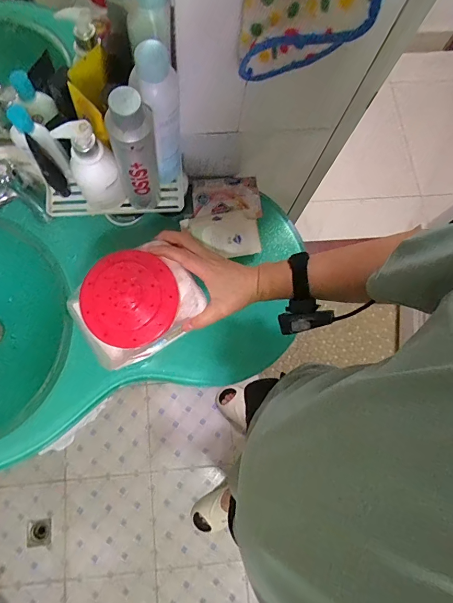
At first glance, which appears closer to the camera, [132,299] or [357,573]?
[357,573]

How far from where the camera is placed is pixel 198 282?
19.77 inches

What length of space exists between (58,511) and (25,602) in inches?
9.96

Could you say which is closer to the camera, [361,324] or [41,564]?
[361,324]

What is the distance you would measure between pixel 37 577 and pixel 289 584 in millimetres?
1287

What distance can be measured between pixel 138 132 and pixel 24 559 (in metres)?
1.396

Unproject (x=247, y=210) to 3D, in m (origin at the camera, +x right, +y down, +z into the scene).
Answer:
(0.035, -0.162, 0.657)

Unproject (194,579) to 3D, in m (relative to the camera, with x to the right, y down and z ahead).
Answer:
(-0.109, 0.892, 1.256)

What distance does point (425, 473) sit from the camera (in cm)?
21.7

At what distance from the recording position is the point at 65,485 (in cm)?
126.3

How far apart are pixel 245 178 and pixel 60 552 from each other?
1.306m

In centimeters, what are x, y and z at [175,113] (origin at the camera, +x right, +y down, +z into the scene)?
(-6.4, -23.4, 45.1)

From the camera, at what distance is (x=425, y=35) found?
142.8 centimetres

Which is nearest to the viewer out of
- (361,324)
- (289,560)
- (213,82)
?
(289,560)

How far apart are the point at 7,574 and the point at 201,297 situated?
1.281 metres

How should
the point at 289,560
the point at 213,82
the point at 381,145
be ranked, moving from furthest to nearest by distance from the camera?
the point at 381,145, the point at 213,82, the point at 289,560

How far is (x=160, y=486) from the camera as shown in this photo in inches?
51.42

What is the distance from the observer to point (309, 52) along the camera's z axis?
381mm

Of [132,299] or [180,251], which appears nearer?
[132,299]

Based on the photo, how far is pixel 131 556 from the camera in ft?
4.106

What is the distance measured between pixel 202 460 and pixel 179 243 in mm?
1032

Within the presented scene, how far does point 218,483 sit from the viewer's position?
1.307 metres

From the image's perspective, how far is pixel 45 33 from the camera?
72.8 cm
